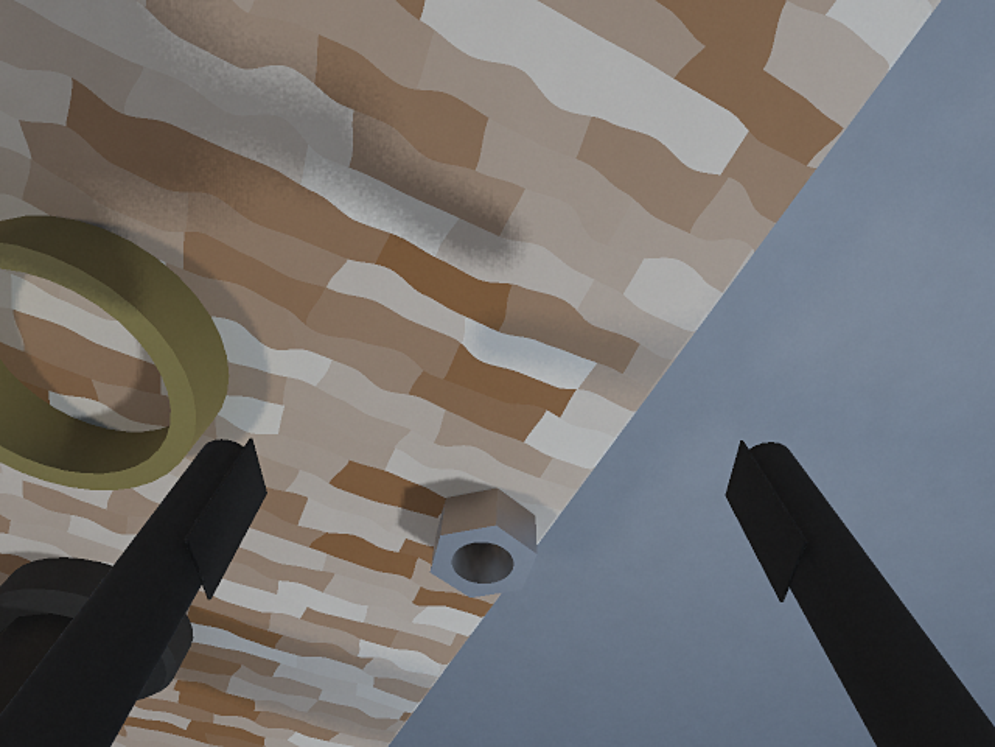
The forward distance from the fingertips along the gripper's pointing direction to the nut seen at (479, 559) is 7.1 centimetres.
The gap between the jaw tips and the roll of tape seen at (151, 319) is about 11.7 centimetres.
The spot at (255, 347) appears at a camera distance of 19.2 centimetres.
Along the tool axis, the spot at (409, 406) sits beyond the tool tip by 7.8 centimetres.
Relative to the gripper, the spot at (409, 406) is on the left.
